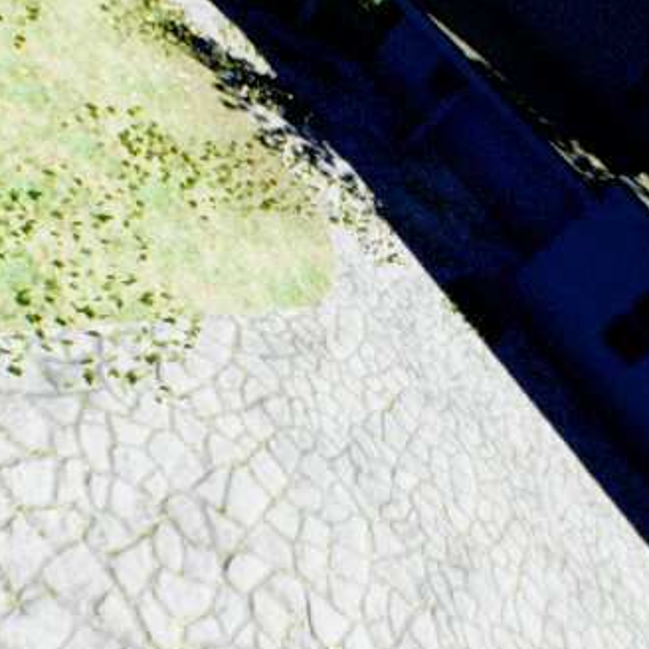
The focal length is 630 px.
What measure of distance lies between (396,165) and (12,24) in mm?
8860

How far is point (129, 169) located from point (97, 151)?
38 centimetres

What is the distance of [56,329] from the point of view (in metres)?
5.59

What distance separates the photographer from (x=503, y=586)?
6.82 m

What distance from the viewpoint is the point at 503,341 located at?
11858mm

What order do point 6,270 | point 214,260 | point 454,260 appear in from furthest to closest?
point 454,260, point 214,260, point 6,270

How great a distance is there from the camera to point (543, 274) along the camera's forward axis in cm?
1322

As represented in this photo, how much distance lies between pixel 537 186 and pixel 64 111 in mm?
13925

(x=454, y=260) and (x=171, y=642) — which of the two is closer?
(x=171, y=642)

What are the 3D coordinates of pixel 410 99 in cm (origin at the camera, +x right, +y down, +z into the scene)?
(290, -735, 2037)

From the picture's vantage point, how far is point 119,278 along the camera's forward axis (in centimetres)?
650

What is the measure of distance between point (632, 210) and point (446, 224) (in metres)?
4.24

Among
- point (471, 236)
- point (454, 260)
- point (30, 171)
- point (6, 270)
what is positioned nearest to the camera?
point (6, 270)

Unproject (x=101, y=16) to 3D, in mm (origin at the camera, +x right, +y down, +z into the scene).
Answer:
(-3409, -4840, 10405)

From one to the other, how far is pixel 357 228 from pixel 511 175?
941cm

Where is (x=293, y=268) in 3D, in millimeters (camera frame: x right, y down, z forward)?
(-364, -777, 8755)

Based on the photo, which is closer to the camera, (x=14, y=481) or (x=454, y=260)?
(x=14, y=481)

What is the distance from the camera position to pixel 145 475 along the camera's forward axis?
512 centimetres

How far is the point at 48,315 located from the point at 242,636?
3026 millimetres

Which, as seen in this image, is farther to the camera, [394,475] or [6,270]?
[394,475]

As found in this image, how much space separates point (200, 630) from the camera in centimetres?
453

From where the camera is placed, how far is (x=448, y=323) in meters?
10.8

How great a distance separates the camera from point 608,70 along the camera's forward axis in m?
16.6
